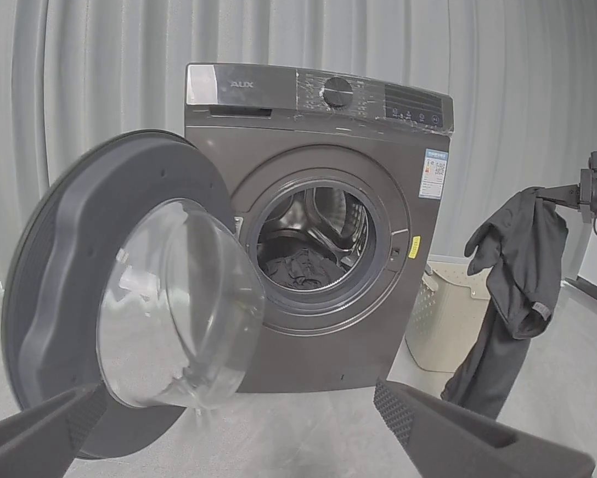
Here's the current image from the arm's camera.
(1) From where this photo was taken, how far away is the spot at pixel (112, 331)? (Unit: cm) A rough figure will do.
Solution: 24 cm
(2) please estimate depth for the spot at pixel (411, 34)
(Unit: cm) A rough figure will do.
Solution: 106 cm
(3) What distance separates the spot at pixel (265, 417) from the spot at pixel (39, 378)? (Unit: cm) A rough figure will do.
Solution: 67 cm
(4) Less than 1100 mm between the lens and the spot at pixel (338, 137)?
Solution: yep
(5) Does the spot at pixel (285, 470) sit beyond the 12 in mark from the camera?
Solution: yep
